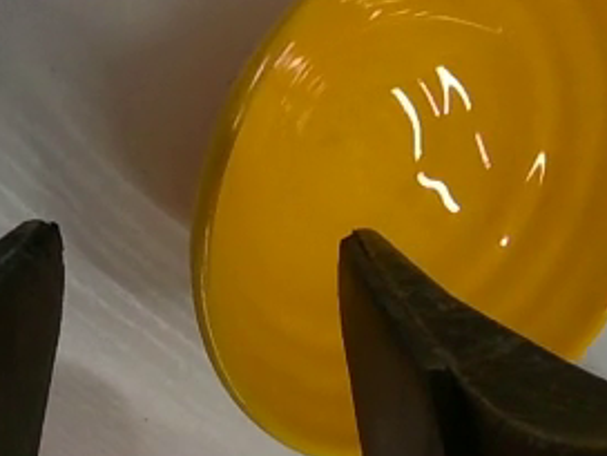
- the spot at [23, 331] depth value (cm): 12.3
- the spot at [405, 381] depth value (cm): 9.6
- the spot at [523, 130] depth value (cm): 21.9
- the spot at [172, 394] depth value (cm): 22.8
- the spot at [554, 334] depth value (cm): 22.6
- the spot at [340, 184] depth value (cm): 21.0
